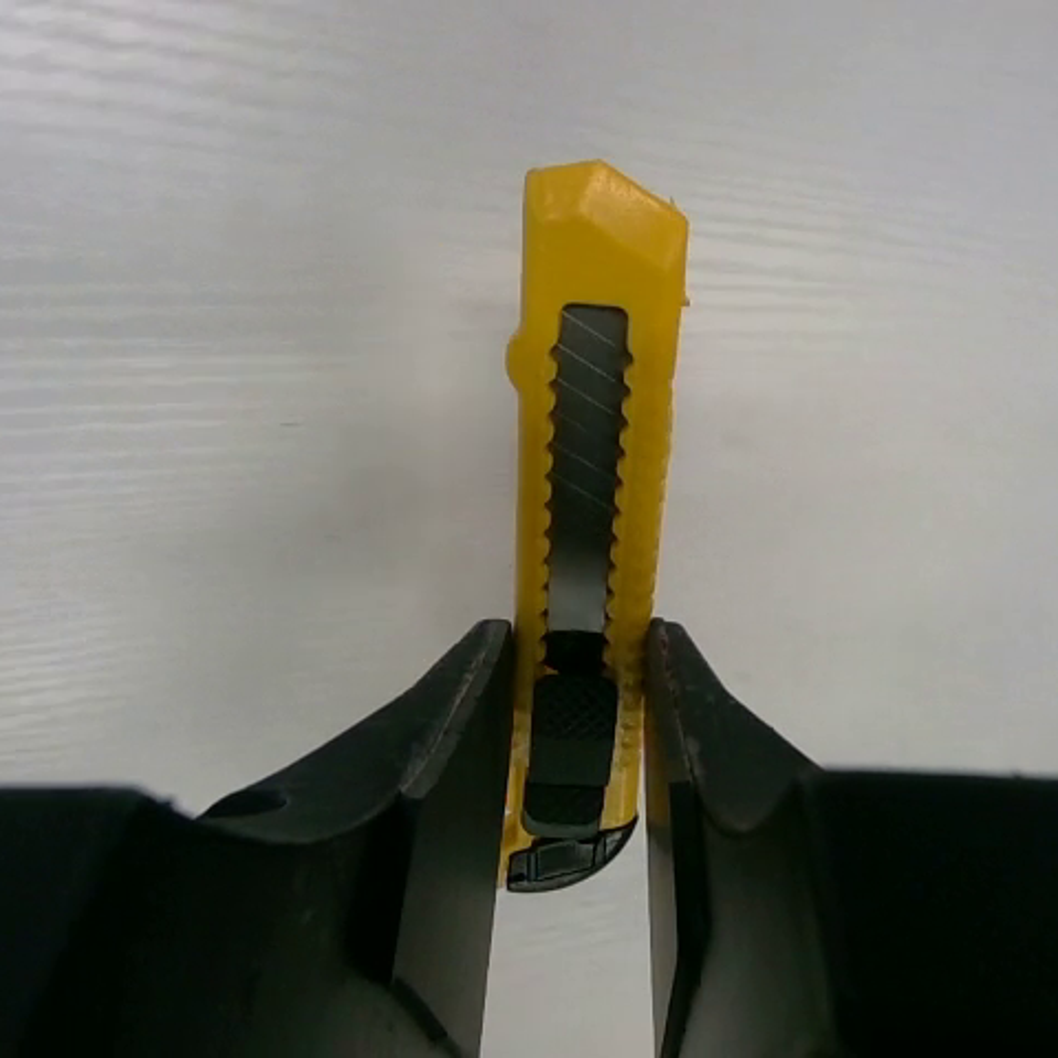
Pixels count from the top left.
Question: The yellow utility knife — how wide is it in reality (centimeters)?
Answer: 2.1

